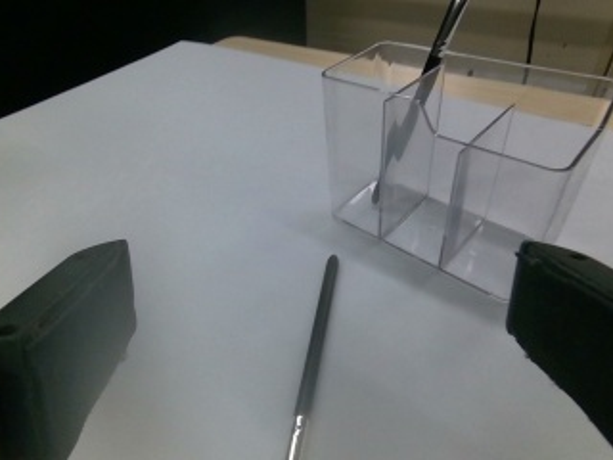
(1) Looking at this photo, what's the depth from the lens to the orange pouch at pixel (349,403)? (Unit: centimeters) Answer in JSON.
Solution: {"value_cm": null}
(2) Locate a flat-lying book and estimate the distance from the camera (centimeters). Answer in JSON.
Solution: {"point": null, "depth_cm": null}
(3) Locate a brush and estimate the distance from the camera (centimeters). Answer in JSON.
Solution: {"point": [315, 344], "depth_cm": 21.1}
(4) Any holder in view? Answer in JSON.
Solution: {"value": true}
